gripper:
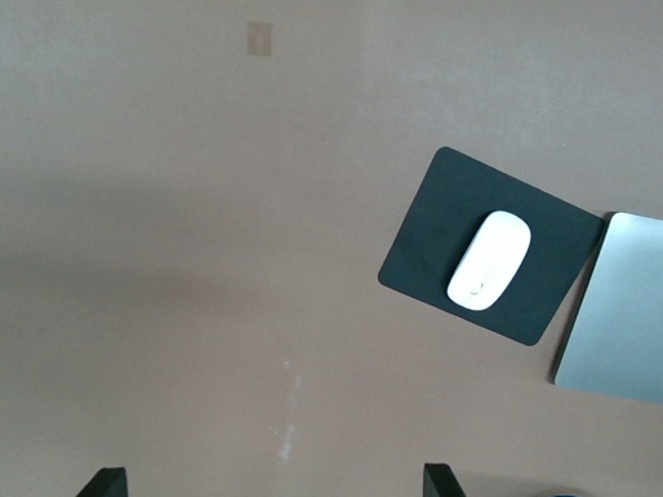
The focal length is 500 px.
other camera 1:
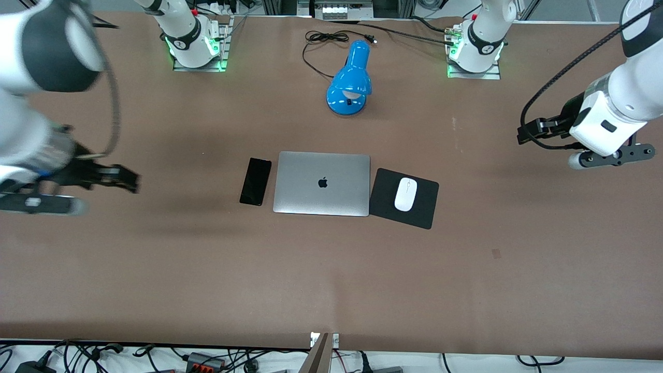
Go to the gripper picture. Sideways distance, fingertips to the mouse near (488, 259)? About 7.8 inches right.
